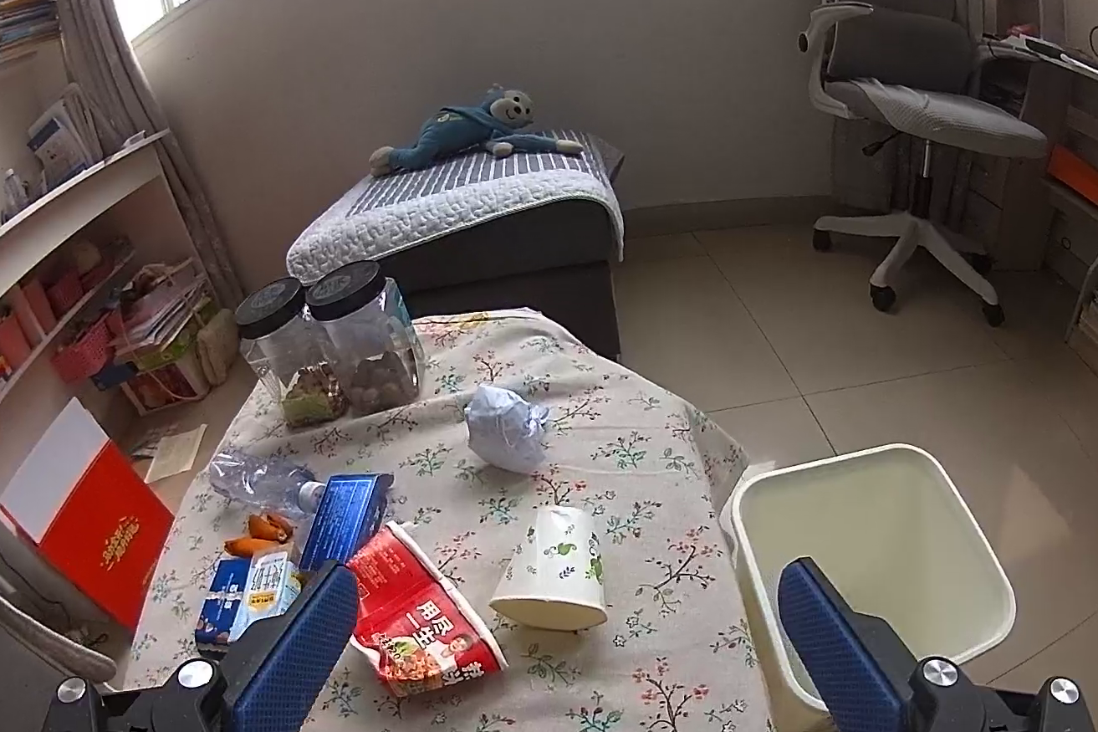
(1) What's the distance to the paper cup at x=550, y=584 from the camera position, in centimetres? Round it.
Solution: That's 34 centimetres.
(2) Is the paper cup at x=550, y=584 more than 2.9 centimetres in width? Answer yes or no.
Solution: yes
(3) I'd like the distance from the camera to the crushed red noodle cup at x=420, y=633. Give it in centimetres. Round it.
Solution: Somewhere near 34 centimetres.
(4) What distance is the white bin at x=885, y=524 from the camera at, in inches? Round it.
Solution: The depth is 18 inches.
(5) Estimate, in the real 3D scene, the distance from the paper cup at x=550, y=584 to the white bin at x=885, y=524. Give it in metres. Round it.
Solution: ~0.35 metres
